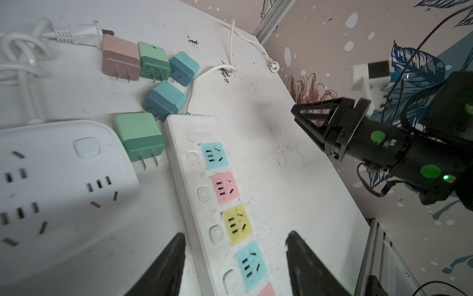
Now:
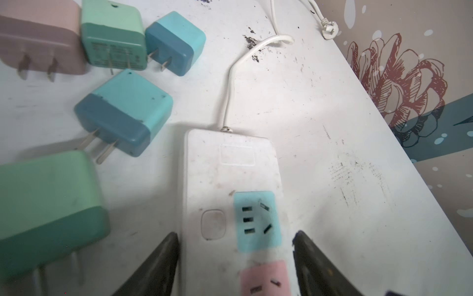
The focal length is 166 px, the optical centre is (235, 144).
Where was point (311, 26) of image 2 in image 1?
[262, 63]
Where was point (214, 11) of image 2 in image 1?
[201, 50]
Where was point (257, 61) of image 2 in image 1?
[227, 82]
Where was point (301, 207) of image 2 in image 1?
[253, 162]
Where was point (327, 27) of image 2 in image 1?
[272, 65]
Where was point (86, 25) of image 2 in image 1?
[144, 57]
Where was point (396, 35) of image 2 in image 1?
[313, 74]
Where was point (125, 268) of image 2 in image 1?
[168, 170]
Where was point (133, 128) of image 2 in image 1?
[171, 107]
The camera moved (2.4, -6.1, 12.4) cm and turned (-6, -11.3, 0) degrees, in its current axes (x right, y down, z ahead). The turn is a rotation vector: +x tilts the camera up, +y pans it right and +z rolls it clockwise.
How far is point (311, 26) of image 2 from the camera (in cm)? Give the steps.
Match in image 1: (262, 63)
Lens distortion: small, but non-square pixels can throw off triangulation
Depth ~ 37.3 cm
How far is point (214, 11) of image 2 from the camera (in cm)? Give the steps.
Match in image 1: (201, 50)
Lens distortion: small, but non-square pixels can throw off triangulation
Depth ~ 23.6 cm
